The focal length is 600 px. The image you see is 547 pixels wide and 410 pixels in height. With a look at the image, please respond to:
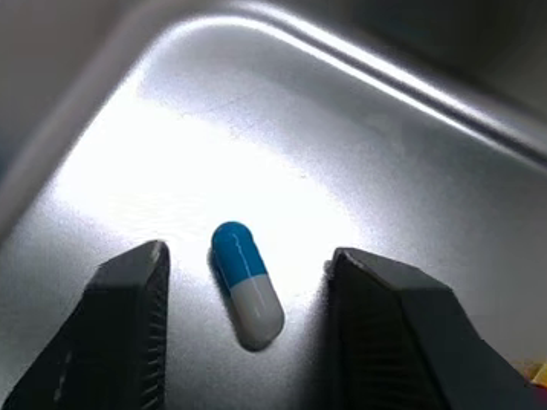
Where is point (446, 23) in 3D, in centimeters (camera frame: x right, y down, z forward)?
(3.2, -3.3, 11.5)

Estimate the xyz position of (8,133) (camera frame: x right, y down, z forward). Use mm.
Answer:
(-45, -12, 97)

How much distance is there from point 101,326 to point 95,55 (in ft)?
0.20

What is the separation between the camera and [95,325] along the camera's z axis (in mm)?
70

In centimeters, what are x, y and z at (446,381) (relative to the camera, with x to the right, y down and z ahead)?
(1.8, 1.8, 6.4)

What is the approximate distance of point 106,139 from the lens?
106mm

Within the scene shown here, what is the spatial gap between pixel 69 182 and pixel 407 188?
0.06 m

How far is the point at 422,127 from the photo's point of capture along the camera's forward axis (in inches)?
4.73

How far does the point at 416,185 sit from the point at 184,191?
4.3 centimetres

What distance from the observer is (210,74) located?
11.7 centimetres

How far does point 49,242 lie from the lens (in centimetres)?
9.7

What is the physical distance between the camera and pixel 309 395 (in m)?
0.10

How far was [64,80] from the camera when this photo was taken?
0.10m

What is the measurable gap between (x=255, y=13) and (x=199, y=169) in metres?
0.04

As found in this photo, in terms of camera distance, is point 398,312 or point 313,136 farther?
point 313,136

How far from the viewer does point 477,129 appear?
12.1 cm

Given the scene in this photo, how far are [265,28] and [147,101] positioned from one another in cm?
3.1

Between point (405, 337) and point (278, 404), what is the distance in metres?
0.03

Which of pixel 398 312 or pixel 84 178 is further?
pixel 84 178

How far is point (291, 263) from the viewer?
0.347ft
